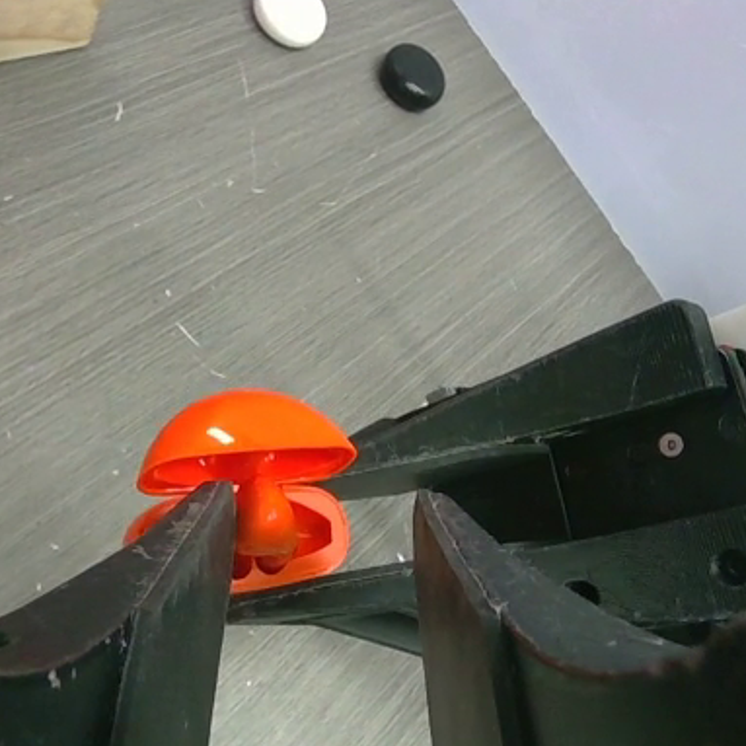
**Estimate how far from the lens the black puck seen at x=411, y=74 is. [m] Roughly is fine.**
About 0.53 meters

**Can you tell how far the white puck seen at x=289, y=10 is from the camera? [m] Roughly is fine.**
About 0.49 meters

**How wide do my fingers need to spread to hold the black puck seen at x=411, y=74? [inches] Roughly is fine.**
About 2 inches

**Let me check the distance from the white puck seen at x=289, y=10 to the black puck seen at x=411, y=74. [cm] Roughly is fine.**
About 9 centimeters

